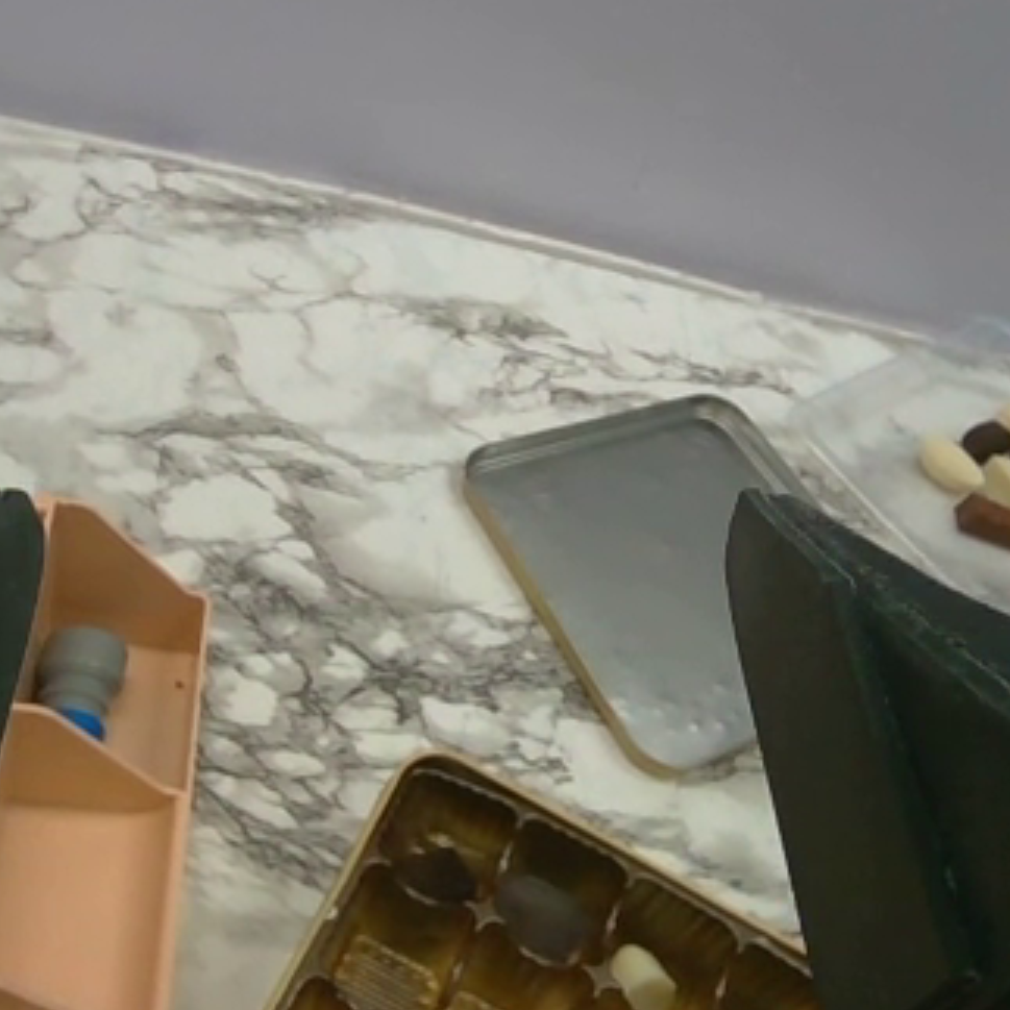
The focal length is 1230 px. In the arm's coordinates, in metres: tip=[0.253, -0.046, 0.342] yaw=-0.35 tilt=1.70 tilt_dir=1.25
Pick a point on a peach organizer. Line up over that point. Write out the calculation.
Peach organizer: pixel (60, 933)
Spot straight below the gripper: below the picture
Offset right in the picture ~ -0.036 m
Offset up in the picture ~ 0.071 m
Picture right, in the arm's axes = (cos(yaw), sin(yaw)) = (cos(-0.35), sin(-0.35)) = (0.939, -0.343)
Picture up, in the arm's axes = (-sin(yaw), cos(yaw)) = (0.343, 0.939)
Move = offset right * picture right + offset up * picture up = -0.036 * (0.939, -0.343) + 0.071 * (0.343, 0.939) = (-0.009, 0.079) m
Goal = tip + move = (0.253, -0.046) + (-0.009, 0.079) = (0.244, 0.033) m
Distance to move = sqrt((-0.009)**2 + 0.079**2) = 0.080 m
Lined up before moving (within 0.02 m)? 0.080 >= 0.02, so no
